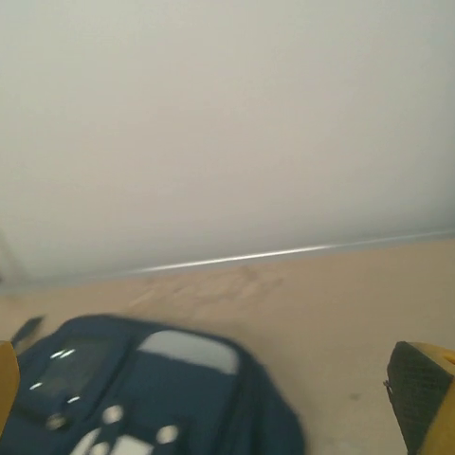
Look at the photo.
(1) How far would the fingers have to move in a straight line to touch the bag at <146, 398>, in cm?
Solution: 31.0 centimeters
